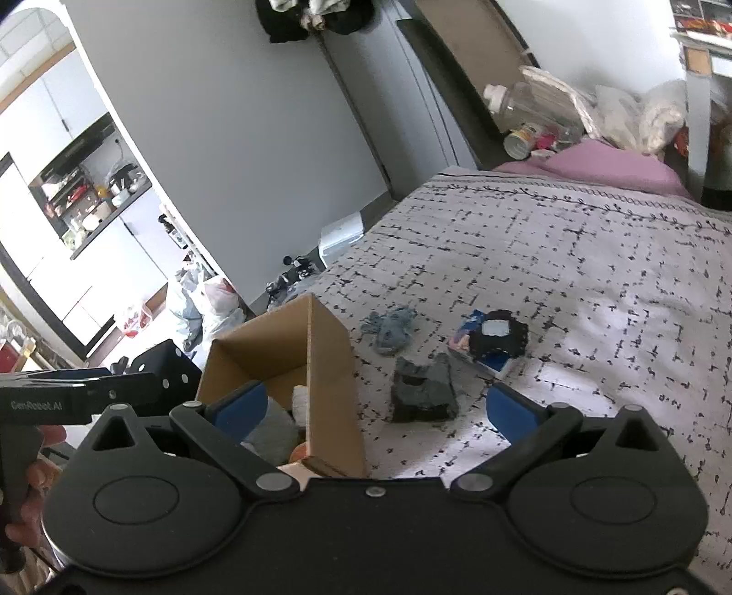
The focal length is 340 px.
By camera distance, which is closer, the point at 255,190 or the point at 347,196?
the point at 255,190

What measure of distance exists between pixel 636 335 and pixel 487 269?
20.8 centimetres

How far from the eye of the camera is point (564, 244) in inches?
14.92

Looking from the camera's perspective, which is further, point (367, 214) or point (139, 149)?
point (367, 214)

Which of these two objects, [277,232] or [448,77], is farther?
[277,232]

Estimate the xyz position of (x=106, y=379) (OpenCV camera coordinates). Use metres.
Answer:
(-0.152, 0.043, 0.144)

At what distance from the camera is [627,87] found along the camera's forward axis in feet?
1.869

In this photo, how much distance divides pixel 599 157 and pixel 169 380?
1.440m

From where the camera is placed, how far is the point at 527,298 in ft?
1.164

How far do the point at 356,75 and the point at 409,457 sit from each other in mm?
1507

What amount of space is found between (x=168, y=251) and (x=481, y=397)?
2516 mm

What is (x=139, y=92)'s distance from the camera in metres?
0.861

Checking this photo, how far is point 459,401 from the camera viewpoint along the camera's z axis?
302mm

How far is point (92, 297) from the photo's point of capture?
2178 mm

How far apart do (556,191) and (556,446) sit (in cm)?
48.6

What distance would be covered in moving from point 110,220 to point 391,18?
2.151 m

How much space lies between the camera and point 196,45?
90.8cm

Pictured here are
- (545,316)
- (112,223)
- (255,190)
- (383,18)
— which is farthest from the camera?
(112,223)

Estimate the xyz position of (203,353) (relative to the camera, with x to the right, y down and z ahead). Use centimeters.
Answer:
(-80.3, 24.0, 143.8)

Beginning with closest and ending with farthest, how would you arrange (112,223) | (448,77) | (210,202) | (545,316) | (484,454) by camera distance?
(484,454) < (545,316) < (448,77) < (210,202) < (112,223)

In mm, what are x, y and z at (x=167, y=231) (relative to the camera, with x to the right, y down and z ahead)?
(-1021, -345, 1422)

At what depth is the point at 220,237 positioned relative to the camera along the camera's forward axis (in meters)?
1.286

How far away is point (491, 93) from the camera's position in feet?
1.972
